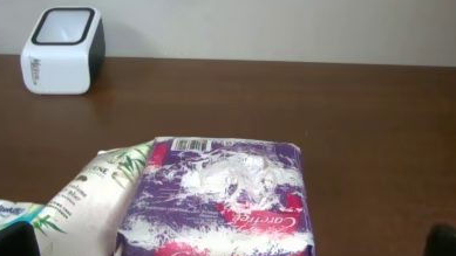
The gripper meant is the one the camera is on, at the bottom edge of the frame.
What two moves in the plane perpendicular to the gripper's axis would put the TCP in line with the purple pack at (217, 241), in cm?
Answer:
You'd move 0.6 cm left and 10.7 cm down.
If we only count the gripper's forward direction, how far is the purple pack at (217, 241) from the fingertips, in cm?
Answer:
Roughly 11.0 cm ahead of the tips.
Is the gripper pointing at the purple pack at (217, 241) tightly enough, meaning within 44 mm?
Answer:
no
